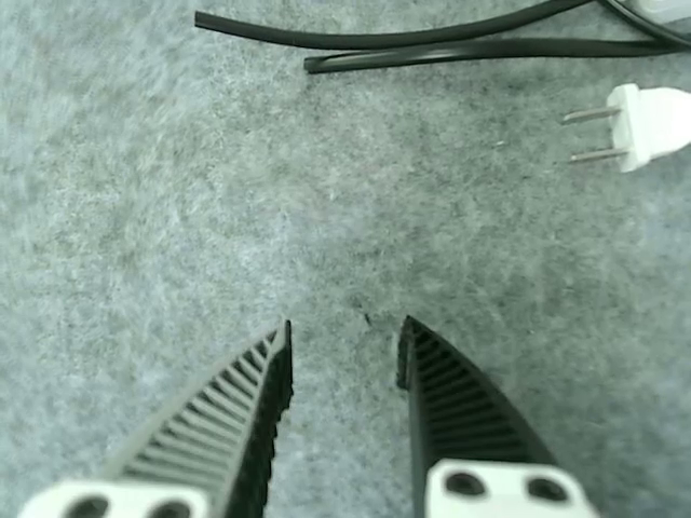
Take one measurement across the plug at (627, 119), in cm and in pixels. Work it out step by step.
Physical size ~ 2.5 cm
Endpoints: (627, 84), (627, 172)
Size in pixels = 172 - 84 = 88 px
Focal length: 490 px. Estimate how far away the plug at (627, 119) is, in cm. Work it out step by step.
Depth = focal length * physical size / size in pixels = 490 * 2.5 / 88 = 13.9 cm
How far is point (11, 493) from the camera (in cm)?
16.2
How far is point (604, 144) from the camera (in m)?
0.152
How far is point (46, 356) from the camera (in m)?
0.167
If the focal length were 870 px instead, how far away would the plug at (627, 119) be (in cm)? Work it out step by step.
Depth = focal length * physical size / size in pixels = 870 * 2.5 / 88 = 24.7 cm
